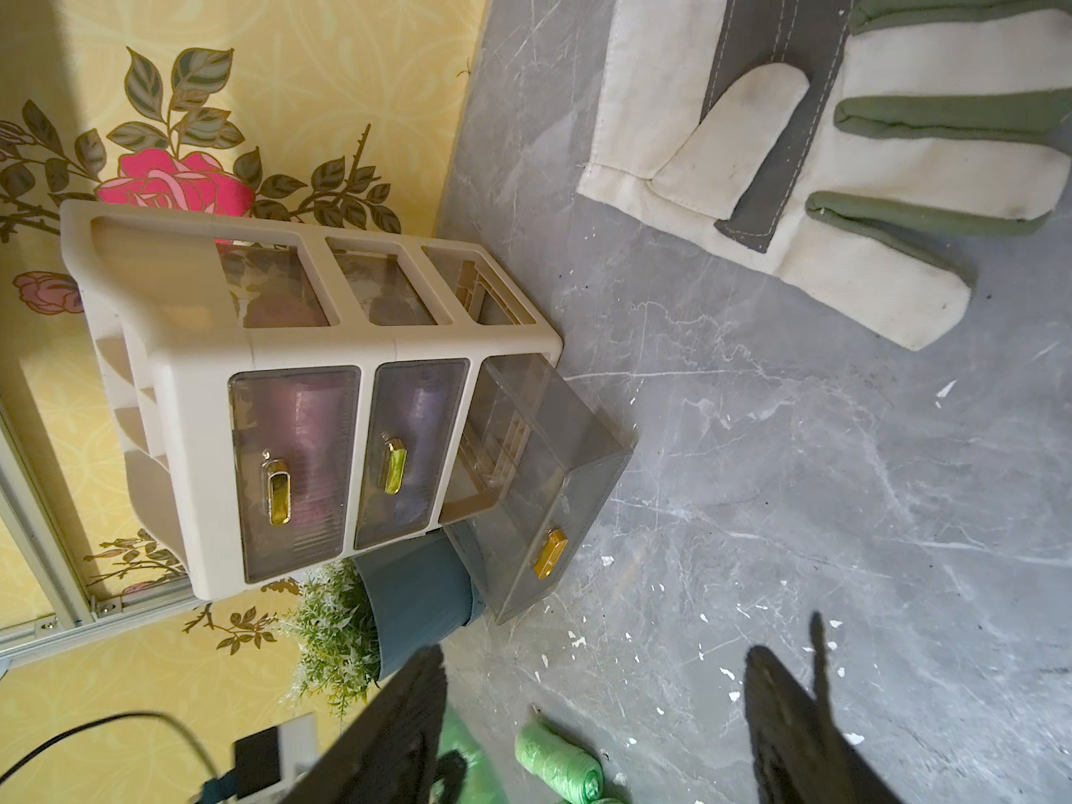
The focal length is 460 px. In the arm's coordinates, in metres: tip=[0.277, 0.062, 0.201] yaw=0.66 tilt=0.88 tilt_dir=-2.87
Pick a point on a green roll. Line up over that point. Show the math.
Green roll: pixel (552, 757)
Where the gripper would land: (890, 475)
Gap right in the picture ≈ -0.240 m
Gap up in the picture ≈ -0.315 m
Picture right, in the arm's axes = (cos(yaw), sin(yaw)) = (cos(0.66), sin(0.66)) = (0.790, 0.613)
Picture up, in the arm's axes = (-sin(yaw), cos(yaw)) = (-0.613, 0.790)
Move = gap right · picture right + gap up · picture up = -0.240 · (0.790, 0.613) + (-0.315) · (-0.613, 0.790) = (0.003, -0.396) m
Target = tip + move = (0.277, 0.062) + (0.003, -0.396) = (0.280, -0.334) m
Distance to move = √(0.003² + (-0.396)²) = 0.396 m
Lined up before the move (within 0.02 m)? 0.396 ≥ 0.02, so no
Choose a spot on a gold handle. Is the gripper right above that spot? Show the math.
Gold handle: pixel (276, 468)
Where the gripper would land: (890, 475)
Gap right in the picture ≈ -0.289 m
Gap up in the picture ≈ -0.022 m
Picture right, in the arm's axes = (cos(yaw), sin(yaw)) = (cos(0.66), sin(0.66)) = (0.790, 0.613)
Picture up, in the arm's axes = (-sin(yaw), cos(yaw)) = (-0.613, 0.790)
Move = gap right · picture right + gap up · picture up = -0.289 · (0.790, 0.613) + (-0.022) · (-0.613, 0.790) = (-0.215, -0.195) m
Target = tip + move = (0.277, 0.062) + (-0.215, -0.195) = (0.062, -0.133) m
Distance to move = √((-0.215)² + (-0.195)²) = 0.290 m
Lined up (within 0.02 m)? 0.290 ≥ 0.02, so no
